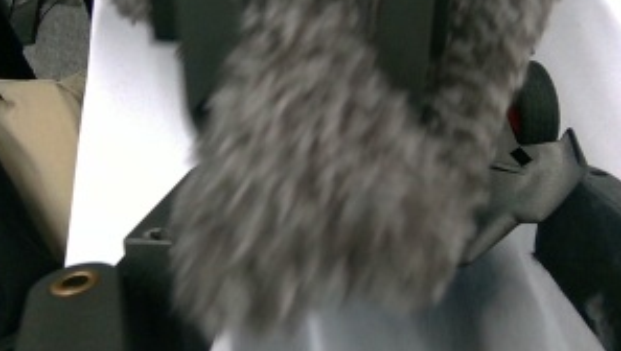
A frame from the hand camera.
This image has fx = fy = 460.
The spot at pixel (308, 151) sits 4.4 cm from the camera.
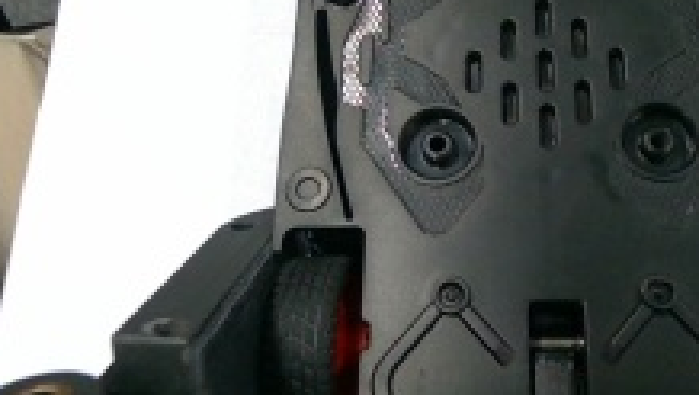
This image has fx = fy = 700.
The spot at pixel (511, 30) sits 8.3 cm from the camera.
